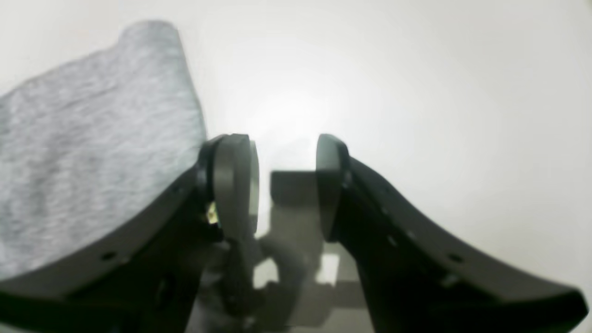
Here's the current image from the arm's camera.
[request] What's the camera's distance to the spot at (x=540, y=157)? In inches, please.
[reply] Roughly 4.9in.
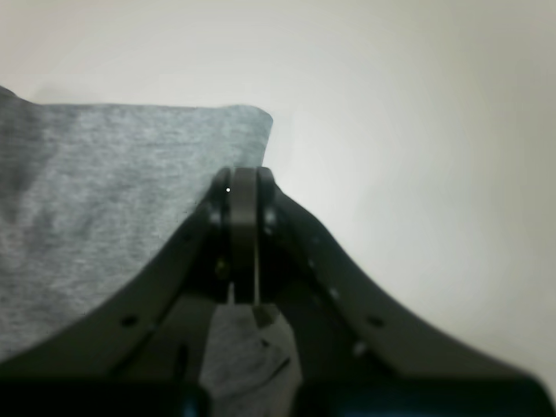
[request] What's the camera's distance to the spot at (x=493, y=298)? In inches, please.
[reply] Roughly 6.5in.
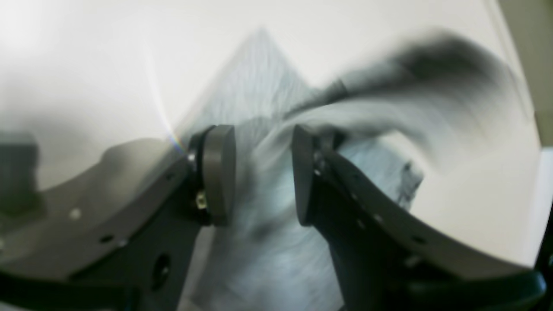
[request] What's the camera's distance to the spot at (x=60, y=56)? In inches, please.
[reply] Roughly 5.0in.
